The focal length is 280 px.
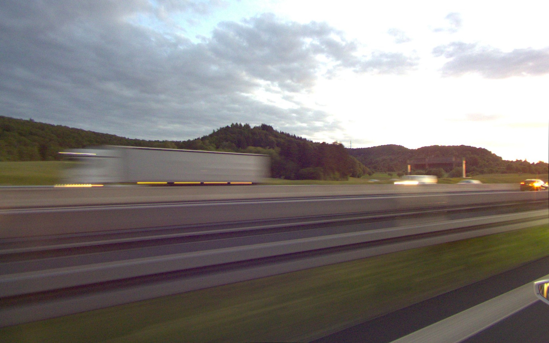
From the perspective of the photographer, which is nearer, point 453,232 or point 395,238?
point 395,238

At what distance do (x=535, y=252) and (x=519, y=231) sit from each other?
60.2 inches

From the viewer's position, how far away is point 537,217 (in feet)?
21.4

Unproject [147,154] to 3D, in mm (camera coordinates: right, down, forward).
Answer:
(-11094, -1592, 24247)

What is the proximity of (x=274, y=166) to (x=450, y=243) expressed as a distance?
25.4 metres

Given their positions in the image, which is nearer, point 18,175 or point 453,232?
point 453,232

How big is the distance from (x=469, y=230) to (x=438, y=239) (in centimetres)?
98

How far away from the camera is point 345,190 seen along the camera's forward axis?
963 inches

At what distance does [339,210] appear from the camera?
144 inches

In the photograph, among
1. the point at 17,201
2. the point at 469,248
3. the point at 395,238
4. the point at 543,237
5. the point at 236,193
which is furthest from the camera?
the point at 236,193

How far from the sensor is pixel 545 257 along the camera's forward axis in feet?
17.0

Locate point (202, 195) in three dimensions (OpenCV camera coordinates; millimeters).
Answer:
(-4768, 1380, 18097)

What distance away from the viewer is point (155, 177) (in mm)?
24506

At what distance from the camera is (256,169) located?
96.7ft

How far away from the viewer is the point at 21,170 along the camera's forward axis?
55803 mm

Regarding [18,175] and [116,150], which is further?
[18,175]

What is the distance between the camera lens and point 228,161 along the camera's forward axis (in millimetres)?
28050

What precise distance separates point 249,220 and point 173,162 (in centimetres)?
2405

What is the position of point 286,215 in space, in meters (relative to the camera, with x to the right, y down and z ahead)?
(0.12, 0.45, 3.20)

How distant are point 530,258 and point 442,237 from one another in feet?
8.01

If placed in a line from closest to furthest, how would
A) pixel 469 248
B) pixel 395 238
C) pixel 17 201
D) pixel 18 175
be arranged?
1. pixel 395 238
2. pixel 469 248
3. pixel 17 201
4. pixel 18 175

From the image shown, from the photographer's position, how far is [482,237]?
5675 millimetres

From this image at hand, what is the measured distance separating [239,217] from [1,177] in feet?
203
